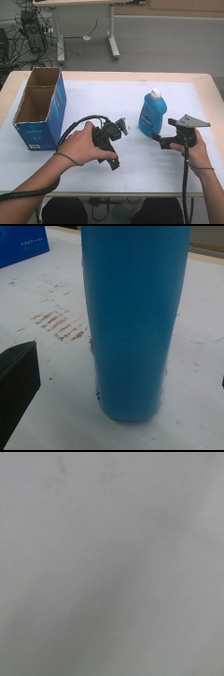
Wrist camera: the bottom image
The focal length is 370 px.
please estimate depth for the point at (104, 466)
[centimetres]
17.9 cm
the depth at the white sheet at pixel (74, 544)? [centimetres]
18.0 cm
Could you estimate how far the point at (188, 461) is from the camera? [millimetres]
188 mm
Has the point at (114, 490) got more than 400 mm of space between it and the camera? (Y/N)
N
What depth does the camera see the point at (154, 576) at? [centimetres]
19.0 cm
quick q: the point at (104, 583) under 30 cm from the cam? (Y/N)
Y
